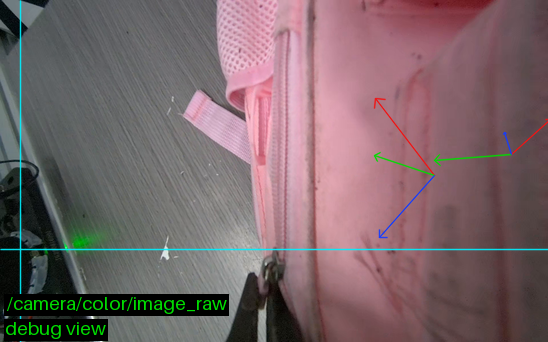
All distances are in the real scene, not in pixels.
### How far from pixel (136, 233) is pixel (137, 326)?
7.9 centimetres

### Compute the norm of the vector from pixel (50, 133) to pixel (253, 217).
25.8 centimetres

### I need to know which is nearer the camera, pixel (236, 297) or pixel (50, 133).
Pixel (236, 297)

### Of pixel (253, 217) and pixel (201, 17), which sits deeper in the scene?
Pixel (201, 17)

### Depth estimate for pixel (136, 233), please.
18.2 centimetres

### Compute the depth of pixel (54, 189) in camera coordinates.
21.4 centimetres

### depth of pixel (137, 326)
17.6 centimetres

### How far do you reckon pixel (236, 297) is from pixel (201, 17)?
22.9 centimetres

